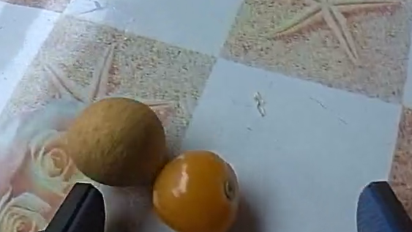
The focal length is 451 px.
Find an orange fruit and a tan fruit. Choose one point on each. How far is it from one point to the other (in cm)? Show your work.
Orange fruit: pixel (197, 195), depth: about 10.7 cm
Tan fruit: pixel (117, 142), depth: about 11.3 cm
Offset in the image plane: about 2.4 cm
Depth offset = 11.3 - 10.7 = 0.6 cm
Straight-line distance = sqrt(offset in the image plane^2 + depth offset^2) = sqrt(2.4^2 + 0.6^2) = 2.5 cm
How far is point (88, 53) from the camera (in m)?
0.153
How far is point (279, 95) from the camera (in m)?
0.142
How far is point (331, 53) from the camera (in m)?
0.150
